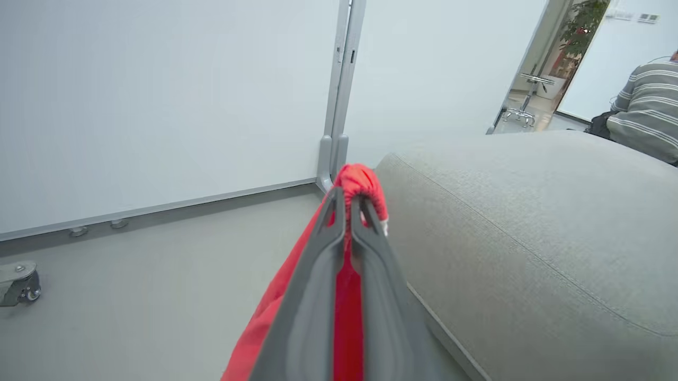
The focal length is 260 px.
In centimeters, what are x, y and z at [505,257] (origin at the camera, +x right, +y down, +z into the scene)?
(24.2, 11.1, 37.7)

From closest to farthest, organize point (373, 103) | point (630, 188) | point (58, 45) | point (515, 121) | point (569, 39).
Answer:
point (58, 45)
point (630, 188)
point (373, 103)
point (515, 121)
point (569, 39)

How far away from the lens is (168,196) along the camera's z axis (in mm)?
681

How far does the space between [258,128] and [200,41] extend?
240 mm

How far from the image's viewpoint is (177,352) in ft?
1.55

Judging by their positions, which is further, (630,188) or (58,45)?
(630,188)

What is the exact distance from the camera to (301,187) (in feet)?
3.23

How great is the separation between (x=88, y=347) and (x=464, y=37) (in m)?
1.34

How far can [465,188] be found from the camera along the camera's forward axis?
0.46 meters

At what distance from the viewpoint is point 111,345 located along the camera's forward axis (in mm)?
458

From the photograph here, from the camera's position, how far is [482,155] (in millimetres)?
560

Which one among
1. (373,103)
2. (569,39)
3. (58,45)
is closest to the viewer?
(58,45)

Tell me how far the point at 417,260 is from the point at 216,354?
42.0 cm

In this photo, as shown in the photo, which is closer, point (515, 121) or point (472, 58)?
point (472, 58)

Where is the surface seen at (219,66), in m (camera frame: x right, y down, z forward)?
(-0.276, -0.268, 0.594)

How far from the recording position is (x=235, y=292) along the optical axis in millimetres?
591

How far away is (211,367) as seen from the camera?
18.16 inches

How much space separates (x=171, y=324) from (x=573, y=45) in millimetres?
4919

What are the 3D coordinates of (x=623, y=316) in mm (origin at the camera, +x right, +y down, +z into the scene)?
(337, 159, 288)

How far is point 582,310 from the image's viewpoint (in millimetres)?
308

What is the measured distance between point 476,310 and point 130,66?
77.8cm

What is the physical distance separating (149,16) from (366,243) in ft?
2.12

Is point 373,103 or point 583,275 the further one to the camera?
point 373,103
